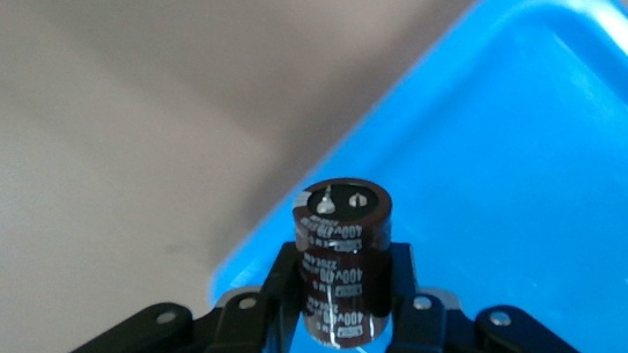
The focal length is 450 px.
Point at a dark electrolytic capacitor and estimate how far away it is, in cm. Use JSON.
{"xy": [340, 214], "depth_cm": 13.0}
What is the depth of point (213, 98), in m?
0.239
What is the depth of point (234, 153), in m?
0.249
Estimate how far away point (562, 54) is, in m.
0.205
